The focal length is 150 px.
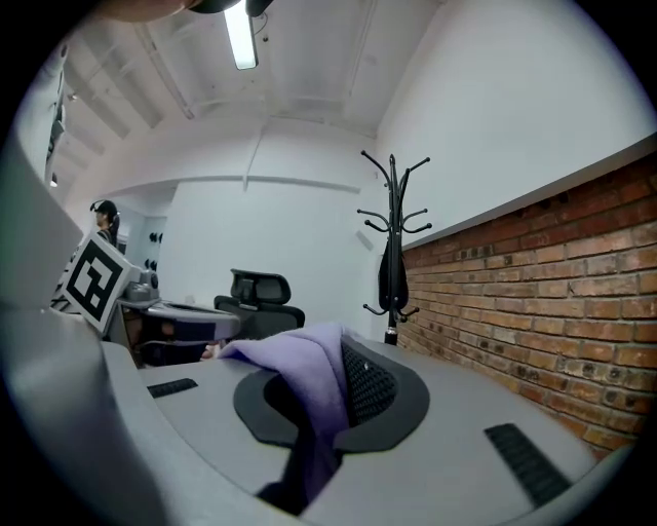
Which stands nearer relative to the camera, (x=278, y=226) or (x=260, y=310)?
(x=260, y=310)

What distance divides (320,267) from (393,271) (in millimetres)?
973

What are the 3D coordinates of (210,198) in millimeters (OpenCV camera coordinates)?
(-1387, -715, 1428)

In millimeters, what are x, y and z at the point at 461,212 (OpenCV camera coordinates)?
(546, -209, 530)

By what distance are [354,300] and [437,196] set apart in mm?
1102

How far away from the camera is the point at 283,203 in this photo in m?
1.517

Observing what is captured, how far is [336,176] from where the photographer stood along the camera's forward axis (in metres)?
1.591

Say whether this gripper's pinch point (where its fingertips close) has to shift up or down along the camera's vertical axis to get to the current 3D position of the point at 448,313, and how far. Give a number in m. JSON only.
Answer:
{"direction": "down", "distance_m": 0.231}

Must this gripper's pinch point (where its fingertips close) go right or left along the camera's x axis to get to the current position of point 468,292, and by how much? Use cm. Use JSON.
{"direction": "right", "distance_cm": 65.8}

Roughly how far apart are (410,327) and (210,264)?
74.82 inches

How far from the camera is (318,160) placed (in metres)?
1.589

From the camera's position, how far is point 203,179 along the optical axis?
1.429 meters

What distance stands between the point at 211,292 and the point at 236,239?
0.590m

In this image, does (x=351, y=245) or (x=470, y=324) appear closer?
(x=470, y=324)

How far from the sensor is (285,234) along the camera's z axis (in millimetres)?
1476

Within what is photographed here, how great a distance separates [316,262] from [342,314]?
55.6cm

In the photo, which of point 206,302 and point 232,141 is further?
point 232,141

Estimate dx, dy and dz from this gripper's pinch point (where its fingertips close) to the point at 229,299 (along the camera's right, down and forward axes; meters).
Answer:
(-0.525, 0.143, 0.594)

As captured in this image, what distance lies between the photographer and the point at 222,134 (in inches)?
58.86

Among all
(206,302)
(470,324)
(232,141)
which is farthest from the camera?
(232,141)

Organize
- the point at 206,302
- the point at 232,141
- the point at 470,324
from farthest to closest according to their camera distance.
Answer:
the point at 232,141 > the point at 206,302 > the point at 470,324

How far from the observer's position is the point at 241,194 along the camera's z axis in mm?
1479

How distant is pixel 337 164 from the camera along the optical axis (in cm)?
161.1

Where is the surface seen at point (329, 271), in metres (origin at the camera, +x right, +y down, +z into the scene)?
(-0.035, 0.098, 1.472)

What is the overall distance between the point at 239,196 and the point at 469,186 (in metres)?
1.909

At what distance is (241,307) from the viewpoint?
2.165 ft

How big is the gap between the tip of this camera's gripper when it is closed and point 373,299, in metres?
1.366
